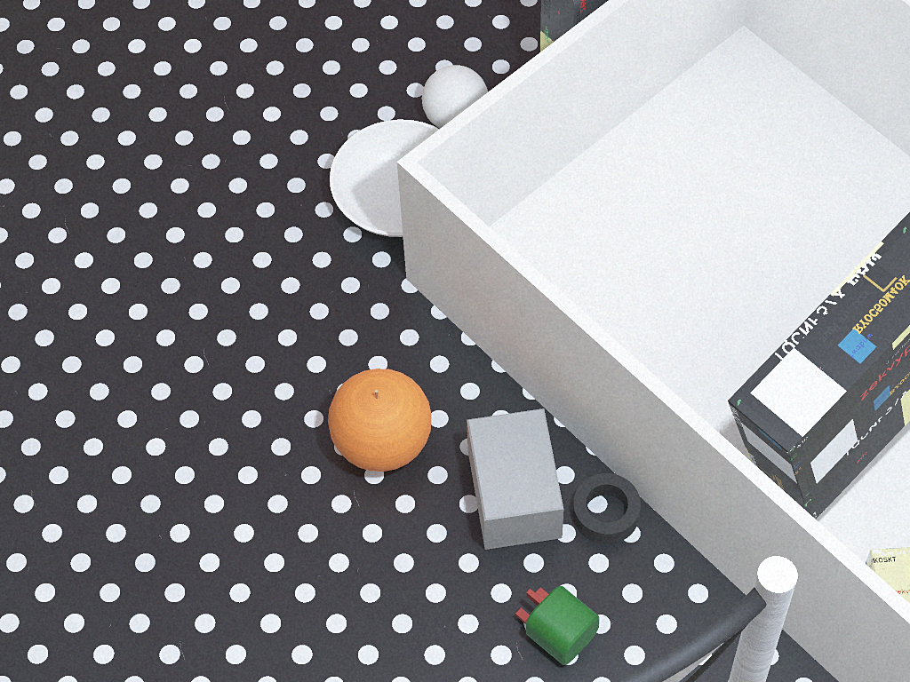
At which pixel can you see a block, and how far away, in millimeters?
[514, 479], 1544 millimeters

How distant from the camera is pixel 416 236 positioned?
1618mm

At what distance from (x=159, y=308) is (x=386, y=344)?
0.622ft

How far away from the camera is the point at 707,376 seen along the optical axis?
1.643 m

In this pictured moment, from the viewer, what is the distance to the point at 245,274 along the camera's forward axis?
1704mm

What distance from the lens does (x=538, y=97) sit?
63.85 inches

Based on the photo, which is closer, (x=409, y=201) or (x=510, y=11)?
(x=409, y=201)

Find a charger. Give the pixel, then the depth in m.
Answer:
(559, 622), 1.505 m

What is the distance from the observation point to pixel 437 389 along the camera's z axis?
5.403 feet

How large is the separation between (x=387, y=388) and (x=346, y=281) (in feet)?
0.530

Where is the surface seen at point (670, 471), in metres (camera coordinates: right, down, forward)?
(0.158, 0.096, 1.516)

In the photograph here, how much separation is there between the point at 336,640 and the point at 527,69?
18.08 inches

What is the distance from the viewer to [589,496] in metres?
1.586

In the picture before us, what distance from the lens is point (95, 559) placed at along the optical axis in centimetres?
158.0

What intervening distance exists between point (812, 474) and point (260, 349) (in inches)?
18.39

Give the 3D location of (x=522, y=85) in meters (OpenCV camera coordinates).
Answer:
(0.052, -0.197, 1.589)

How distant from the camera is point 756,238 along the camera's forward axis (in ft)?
5.599

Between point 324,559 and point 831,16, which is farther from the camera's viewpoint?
point 831,16

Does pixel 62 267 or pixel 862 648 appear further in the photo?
pixel 62 267
